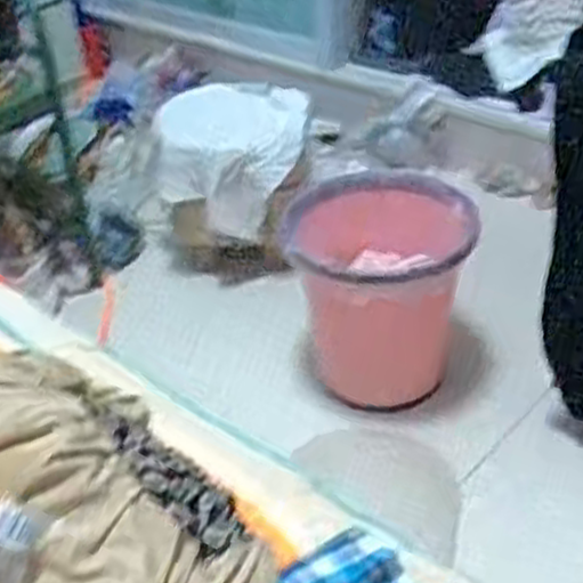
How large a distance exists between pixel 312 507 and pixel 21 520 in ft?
0.745

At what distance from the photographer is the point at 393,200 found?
4.192 ft

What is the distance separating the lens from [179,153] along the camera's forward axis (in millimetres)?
1457

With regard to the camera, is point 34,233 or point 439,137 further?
point 439,137

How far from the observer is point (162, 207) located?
156.1cm

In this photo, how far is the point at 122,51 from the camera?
87.91 inches

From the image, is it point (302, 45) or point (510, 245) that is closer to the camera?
point (510, 245)

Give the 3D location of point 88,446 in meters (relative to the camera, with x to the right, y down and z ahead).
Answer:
(-0.137, 0.104, 0.595)

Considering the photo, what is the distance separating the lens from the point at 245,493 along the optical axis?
642 mm

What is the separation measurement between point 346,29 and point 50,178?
0.728 meters

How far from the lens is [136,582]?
0.543 m

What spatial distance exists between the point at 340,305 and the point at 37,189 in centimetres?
60.5

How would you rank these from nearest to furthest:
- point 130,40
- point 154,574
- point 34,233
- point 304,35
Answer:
point 154,574, point 34,233, point 304,35, point 130,40

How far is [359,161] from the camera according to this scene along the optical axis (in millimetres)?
1805

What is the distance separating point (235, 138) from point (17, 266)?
43.1 centimetres

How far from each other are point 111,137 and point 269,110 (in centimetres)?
47.8

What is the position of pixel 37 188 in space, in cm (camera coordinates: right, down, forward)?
(-44.9, -18.1, 154.9)

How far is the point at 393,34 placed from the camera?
5.914ft

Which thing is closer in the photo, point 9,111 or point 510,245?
point 9,111

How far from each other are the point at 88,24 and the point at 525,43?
3.500 feet

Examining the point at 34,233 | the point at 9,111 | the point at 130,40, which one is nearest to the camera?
the point at 9,111

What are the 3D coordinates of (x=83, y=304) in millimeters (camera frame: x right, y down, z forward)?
(-372, 22, 1578)

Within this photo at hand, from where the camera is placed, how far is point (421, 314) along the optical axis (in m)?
1.272
